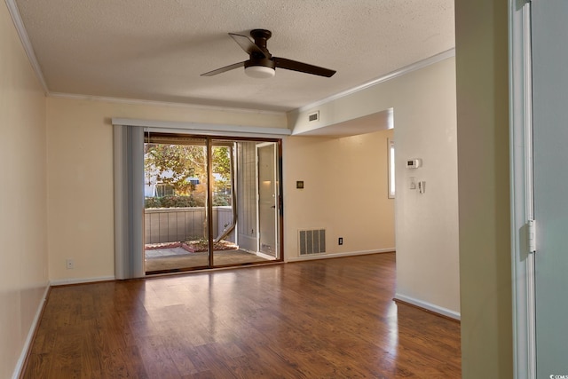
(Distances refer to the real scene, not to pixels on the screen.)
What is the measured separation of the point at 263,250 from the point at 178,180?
201 centimetres

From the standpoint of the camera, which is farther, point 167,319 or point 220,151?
point 220,151

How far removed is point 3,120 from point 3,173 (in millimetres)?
309

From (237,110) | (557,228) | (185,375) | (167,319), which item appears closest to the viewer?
(557,228)

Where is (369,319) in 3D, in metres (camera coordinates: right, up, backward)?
(0.79, -1.20, -3.61)

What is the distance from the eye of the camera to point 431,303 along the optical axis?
3.88 metres

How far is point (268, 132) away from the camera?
6.31 m

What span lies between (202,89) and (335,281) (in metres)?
3.02

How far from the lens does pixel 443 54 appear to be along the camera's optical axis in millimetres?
3695

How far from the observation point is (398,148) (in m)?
4.25

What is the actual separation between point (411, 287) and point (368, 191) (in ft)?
10.8

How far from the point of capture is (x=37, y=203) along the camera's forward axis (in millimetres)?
3980

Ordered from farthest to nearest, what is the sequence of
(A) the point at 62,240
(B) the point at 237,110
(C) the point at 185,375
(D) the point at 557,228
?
(B) the point at 237,110 > (A) the point at 62,240 > (C) the point at 185,375 > (D) the point at 557,228

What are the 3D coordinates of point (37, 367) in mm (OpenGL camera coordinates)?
(-1694, -1227, -2682)

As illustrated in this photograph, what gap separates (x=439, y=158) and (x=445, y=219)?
0.59m

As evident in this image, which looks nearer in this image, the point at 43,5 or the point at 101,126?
the point at 43,5

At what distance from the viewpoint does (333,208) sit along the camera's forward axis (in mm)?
6926

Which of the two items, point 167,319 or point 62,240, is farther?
point 62,240

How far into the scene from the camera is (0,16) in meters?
2.32

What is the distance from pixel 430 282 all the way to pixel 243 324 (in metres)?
1.90

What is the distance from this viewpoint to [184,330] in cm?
336

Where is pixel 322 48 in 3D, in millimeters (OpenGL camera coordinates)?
(351, 1285, -3549)

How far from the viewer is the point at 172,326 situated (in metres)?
3.47
